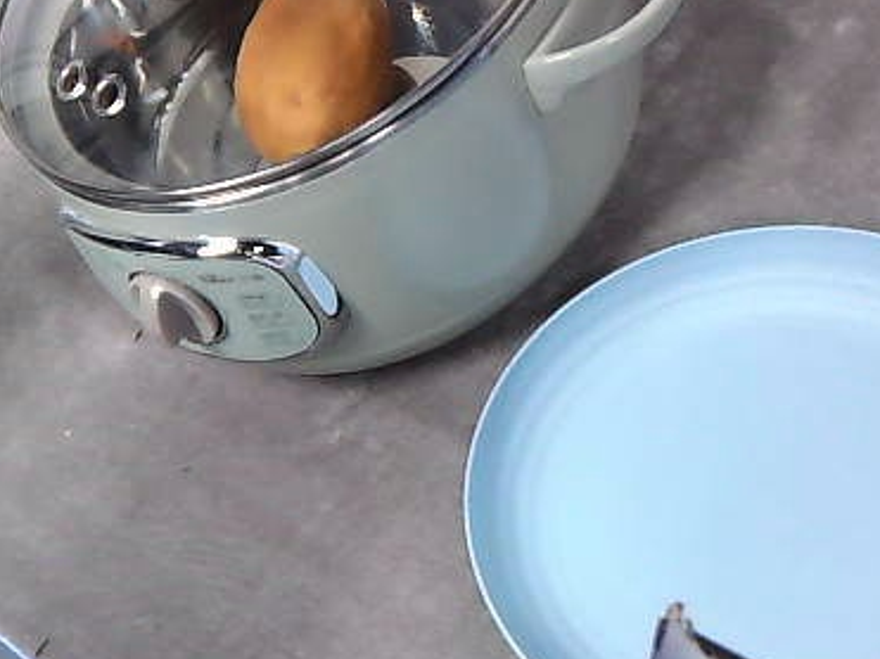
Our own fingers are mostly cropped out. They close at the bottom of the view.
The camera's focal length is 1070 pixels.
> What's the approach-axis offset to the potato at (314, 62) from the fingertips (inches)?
13
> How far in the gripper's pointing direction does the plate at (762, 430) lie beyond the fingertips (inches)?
9
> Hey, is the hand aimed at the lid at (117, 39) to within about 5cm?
No
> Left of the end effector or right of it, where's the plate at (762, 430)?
right
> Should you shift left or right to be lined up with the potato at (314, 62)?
right
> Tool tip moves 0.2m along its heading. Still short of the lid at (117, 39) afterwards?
Yes
